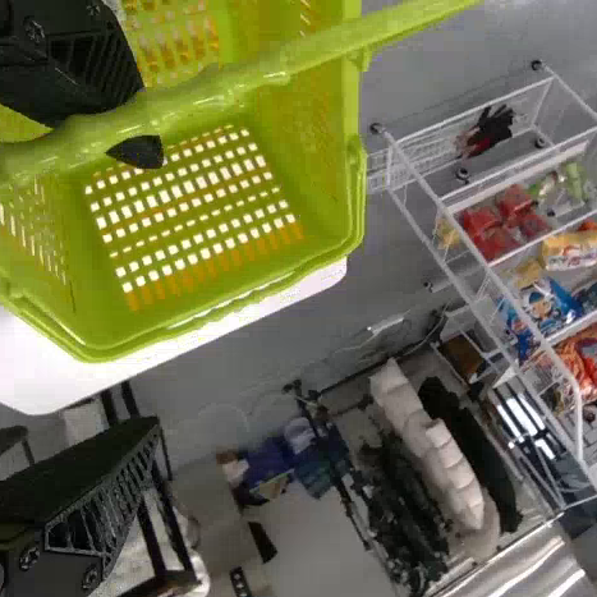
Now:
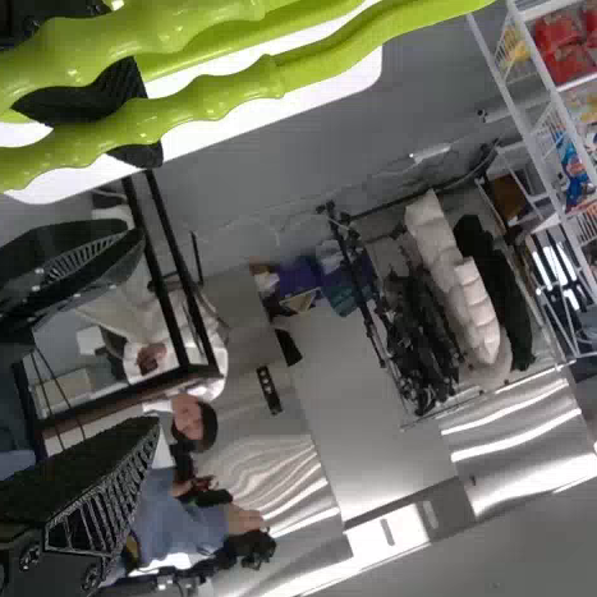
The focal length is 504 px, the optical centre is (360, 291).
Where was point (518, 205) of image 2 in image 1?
[475, 363]
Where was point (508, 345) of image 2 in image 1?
[492, 505]
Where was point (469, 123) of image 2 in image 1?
[418, 294]
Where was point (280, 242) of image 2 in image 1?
[249, 426]
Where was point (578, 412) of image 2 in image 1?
[582, 574]
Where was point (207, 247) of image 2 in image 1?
[174, 440]
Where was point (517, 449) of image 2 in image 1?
out of view
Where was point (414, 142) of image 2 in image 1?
[371, 315]
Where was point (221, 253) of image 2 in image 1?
[188, 446]
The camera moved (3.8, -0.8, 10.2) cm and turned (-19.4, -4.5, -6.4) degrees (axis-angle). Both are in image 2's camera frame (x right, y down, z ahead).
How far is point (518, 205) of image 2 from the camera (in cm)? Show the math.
Same point in image 1: (475, 363)
Lens distortion: small
Corrected for the turn = (475, 363) rotated by (19.4, 4.5, 6.4) degrees = (519, 206)
Parallax in x = 519 - 518 = 1 px, too small to triangulate
Depth by eye ≈ 373.2 cm
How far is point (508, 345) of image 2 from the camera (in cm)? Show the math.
Same point in image 1: (492, 505)
Lens distortion: small
Corrected for the turn = (492, 505) rotated by (19.4, 4.5, 6.4) degrees = (508, 340)
Parallax in y = 340 - 345 = -5 px, too small to triangulate
Depth by eye ≈ 316.8 cm
